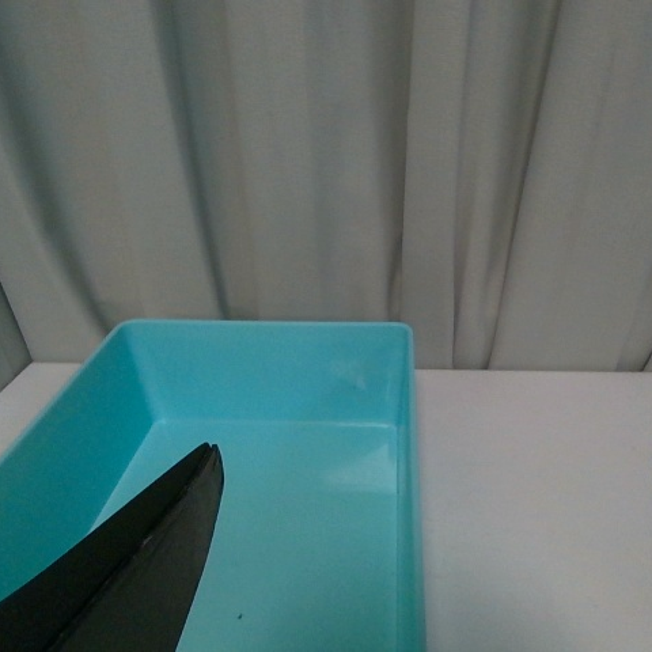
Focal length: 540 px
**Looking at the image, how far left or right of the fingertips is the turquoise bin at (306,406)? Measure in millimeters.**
75 mm left

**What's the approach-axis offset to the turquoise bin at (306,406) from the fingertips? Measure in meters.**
Roughly 0.304 m

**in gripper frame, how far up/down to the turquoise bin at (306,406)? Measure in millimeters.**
225 mm down

